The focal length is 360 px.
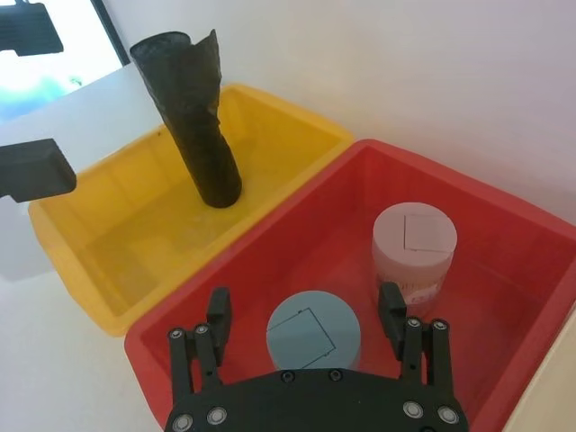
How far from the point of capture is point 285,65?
429mm

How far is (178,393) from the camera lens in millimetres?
119

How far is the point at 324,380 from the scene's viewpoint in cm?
10.8

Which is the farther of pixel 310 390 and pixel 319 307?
pixel 319 307

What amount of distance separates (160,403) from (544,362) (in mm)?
199

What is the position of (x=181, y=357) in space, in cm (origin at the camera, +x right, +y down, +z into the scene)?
(-4.2, 5.4, 13.5)

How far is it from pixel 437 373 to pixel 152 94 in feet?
0.90

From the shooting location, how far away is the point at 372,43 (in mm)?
329

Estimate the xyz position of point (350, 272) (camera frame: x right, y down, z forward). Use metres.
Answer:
(0.053, 0.049, 0.306)

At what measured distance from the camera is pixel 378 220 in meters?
0.23

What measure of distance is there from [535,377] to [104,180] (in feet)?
1.24

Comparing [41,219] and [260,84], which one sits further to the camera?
[260,84]

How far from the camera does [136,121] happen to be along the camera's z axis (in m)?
0.55

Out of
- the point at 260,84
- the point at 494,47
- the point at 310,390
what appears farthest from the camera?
the point at 260,84

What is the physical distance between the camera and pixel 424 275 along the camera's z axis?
218 mm

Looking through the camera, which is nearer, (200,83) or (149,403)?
(149,403)

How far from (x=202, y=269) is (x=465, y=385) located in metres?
0.20

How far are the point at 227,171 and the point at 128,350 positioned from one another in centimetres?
19.2

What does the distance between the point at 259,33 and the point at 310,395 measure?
42.7 centimetres

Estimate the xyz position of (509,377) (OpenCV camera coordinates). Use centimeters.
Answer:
(10.9, 8.0, 17.3)

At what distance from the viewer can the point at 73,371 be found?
286 millimetres

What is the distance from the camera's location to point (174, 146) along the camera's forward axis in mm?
391

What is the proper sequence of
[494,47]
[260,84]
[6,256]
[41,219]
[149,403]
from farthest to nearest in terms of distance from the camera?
[260,84], [6,256], [41,219], [494,47], [149,403]
